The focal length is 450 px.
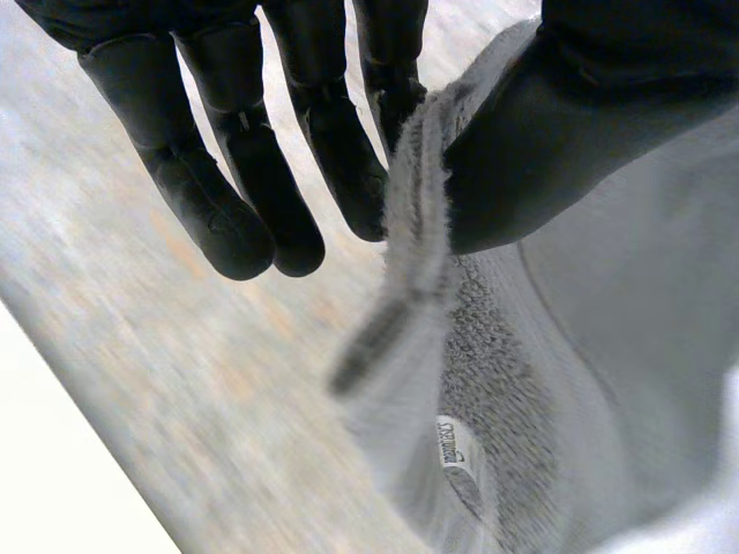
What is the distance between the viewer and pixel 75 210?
61.6 centimetres

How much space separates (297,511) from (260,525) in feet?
0.157

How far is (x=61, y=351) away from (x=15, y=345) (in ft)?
0.190

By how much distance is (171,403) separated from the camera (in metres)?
0.574

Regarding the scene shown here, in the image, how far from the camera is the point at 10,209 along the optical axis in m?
0.618

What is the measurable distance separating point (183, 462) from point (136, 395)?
10.4 centimetres

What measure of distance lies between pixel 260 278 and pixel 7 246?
351 mm

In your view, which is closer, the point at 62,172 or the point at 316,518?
the point at 316,518

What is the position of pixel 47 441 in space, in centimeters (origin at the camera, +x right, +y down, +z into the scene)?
(-40.3, 20.1, 56.1)

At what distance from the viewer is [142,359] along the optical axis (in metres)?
0.583

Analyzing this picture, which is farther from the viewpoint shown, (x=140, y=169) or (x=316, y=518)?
(x=140, y=169)

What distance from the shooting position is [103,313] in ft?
1.946

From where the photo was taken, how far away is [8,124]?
63.8cm

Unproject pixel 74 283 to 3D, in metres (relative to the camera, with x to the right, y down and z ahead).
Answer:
(-0.395, 0.003, 0.600)

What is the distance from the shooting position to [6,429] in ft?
1.838

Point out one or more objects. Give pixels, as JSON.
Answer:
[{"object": "small white label", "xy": [453, 442]}]

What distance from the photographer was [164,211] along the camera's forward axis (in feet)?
2.014
